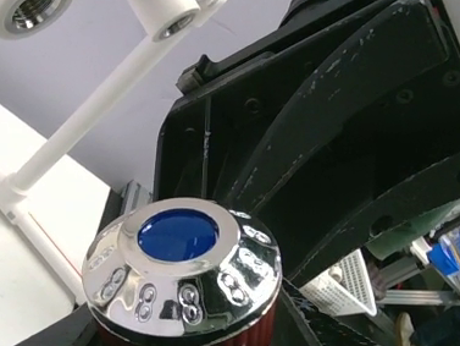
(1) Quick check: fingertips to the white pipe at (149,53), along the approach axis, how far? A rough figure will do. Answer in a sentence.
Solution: To be level with the white pipe at (149,53), the gripper must still advance 334 mm.
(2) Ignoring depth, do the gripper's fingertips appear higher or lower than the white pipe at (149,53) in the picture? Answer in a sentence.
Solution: In the picture, the gripper's fingertips appear lower than the white pipe at (149,53).
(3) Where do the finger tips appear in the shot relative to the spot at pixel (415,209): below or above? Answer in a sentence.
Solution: In the shot, the finger tips are below the spot at pixel (415,209).
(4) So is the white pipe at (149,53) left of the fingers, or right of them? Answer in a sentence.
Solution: To bring the tool in line with the white pipe at (149,53), nudge it left.
